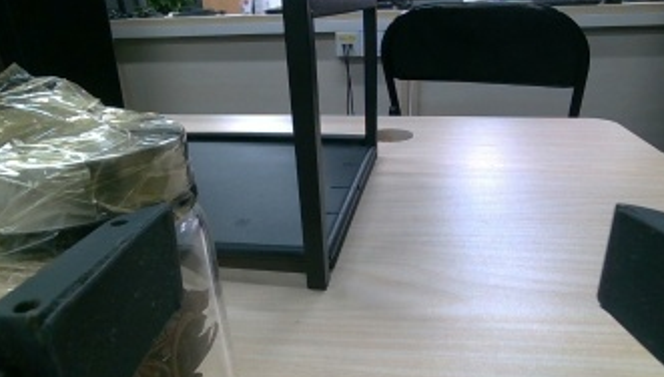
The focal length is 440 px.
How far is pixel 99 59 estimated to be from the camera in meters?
1.50

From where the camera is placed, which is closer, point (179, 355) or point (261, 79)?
point (179, 355)

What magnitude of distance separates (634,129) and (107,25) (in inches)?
72.59

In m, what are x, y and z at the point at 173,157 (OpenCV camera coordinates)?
(-0.034, -0.007, 0.094)

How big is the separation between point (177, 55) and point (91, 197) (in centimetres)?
185.0

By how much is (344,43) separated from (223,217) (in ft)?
4.70

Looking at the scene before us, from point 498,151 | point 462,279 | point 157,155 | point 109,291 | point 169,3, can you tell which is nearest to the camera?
point 109,291

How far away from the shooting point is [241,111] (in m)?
1.80

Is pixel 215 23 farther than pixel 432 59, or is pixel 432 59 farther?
pixel 215 23

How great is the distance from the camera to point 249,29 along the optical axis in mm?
1672

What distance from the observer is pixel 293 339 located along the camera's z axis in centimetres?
21.3

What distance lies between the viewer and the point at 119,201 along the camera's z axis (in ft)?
0.30

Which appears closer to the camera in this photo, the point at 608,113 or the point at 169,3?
the point at 608,113

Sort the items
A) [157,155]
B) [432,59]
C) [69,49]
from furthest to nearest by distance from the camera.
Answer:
[69,49] > [432,59] > [157,155]

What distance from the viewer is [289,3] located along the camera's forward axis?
18.7 centimetres

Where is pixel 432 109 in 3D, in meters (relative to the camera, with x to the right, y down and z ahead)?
(0.373, -0.294, 1.608)

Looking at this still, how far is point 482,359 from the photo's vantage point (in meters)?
0.19

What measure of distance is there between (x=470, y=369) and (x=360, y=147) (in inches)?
11.04

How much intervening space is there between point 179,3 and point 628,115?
1968 millimetres

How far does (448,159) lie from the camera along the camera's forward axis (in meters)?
0.44

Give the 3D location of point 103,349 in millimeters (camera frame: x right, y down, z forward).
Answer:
(-34, 24, 65)

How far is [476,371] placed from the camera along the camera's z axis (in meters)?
0.19

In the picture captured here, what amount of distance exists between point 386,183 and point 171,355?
308 millimetres
